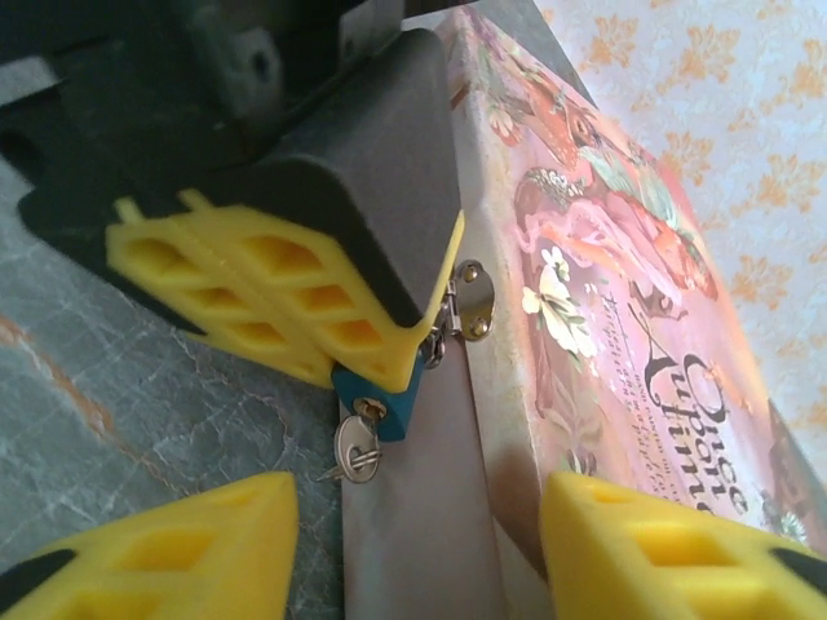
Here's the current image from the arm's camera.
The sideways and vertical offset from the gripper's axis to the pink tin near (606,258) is 0.07 metres right and 0.01 metres up.
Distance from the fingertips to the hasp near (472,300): 0.06 metres.
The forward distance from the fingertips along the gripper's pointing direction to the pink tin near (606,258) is 0.10 metres.
